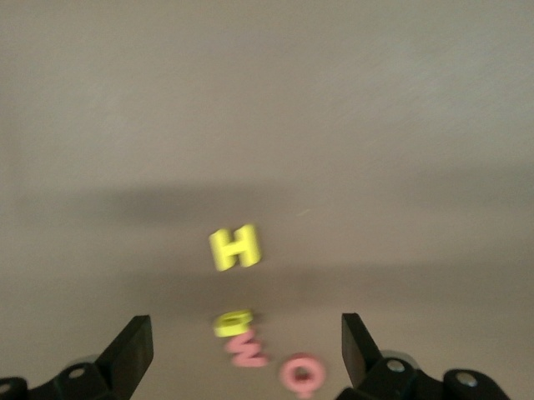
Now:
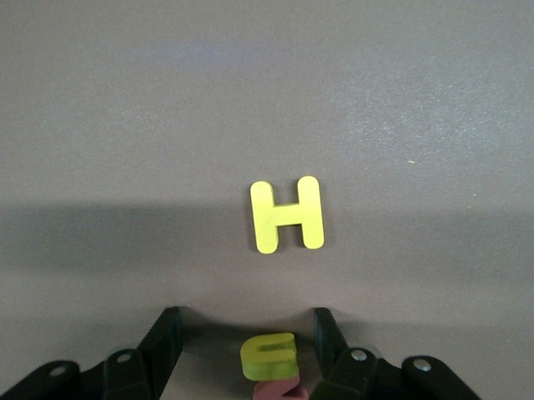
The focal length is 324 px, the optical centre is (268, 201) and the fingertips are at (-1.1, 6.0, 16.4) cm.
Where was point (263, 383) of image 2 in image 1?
[231, 337]
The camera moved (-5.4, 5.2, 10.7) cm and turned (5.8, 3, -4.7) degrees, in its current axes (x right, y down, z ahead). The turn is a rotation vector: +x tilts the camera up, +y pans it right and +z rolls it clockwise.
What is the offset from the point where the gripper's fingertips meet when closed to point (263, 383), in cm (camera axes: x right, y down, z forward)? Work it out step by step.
Match in image 1: (231, 337)
Lens distortion: small
With the camera's turn undone = (231, 337) rotated by (-5.8, -3, 4.7) degrees = (198, 374)
Disparity in x = 198 - 263 = -65 px
Pixels from centre = 198 - 268 = -70 px
Depth = (focal length · move right - pixels from centre · move ahead) / disparity = (324 · (-5.4) - (-70) · 10.7) / (-65) = (-1749.6 - (-749)) / (-65) = -1000.6 / (-65) = 15.4 cm
Right of the camera ≈ -0.3 cm
Down from the camera ≈ 8.8 cm
Offset = (right, down, depth) - fingertips = (-0.3, 8.8, 15.4) - (-1.1, 6.0, 16.4) = (0.8, 2.8, -1.0) cm
Between the fingers? no
